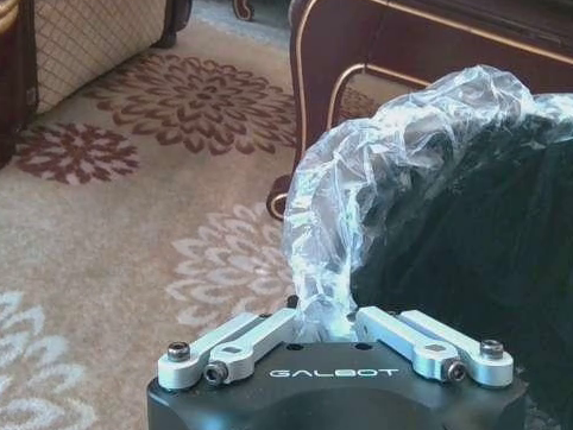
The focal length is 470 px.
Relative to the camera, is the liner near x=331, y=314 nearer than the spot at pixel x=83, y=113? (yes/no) Yes.
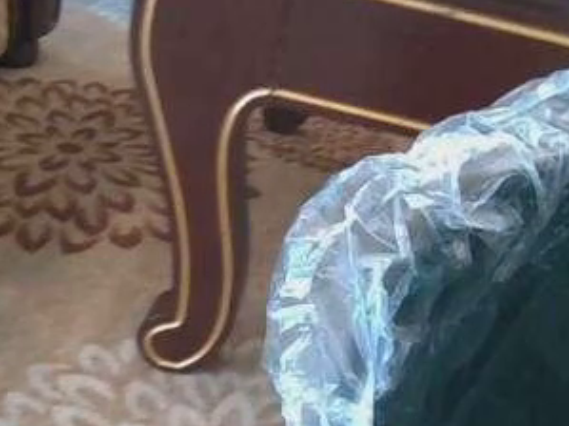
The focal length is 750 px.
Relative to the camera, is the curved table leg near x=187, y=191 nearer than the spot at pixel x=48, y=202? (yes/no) Yes.
